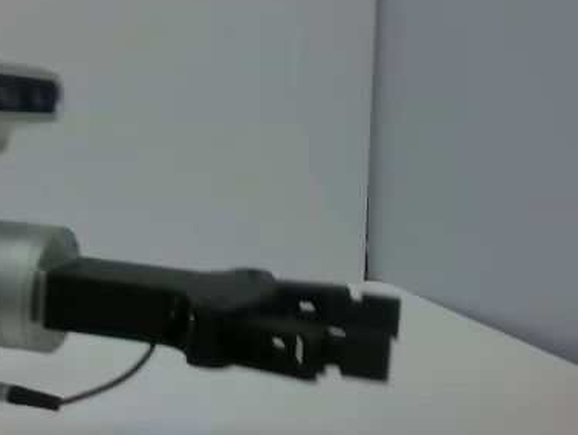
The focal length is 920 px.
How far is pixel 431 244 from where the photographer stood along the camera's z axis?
852 mm

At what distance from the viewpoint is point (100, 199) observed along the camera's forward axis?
0.79 meters

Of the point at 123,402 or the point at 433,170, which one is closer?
the point at 123,402

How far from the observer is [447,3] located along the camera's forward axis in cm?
79.6

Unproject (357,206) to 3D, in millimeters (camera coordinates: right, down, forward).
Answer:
(66, -11, 913)

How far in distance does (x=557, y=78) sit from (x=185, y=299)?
40.2cm

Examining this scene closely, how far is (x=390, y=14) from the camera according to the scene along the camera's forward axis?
86.4cm

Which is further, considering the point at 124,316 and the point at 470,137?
the point at 470,137

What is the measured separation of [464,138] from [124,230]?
0.995 feet

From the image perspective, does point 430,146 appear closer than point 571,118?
No

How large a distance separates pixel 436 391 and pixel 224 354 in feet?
0.85

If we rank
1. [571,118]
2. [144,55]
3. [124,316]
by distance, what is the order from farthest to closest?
1. [144,55]
2. [571,118]
3. [124,316]

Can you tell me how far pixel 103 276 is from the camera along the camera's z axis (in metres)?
0.42

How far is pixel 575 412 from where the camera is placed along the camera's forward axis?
24.06 inches

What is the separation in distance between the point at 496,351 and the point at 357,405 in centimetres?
17.1

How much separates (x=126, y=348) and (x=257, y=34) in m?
0.31

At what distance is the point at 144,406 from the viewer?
0.58 metres

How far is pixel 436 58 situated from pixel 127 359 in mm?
374

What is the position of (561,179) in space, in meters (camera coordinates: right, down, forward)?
(0.203, -0.028, 0.711)

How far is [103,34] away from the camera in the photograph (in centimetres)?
76.4

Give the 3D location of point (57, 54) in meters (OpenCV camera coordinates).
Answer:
(-0.191, -0.134, 0.750)

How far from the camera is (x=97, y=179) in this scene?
2.586 ft

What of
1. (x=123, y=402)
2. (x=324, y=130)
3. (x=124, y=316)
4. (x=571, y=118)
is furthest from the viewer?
(x=324, y=130)
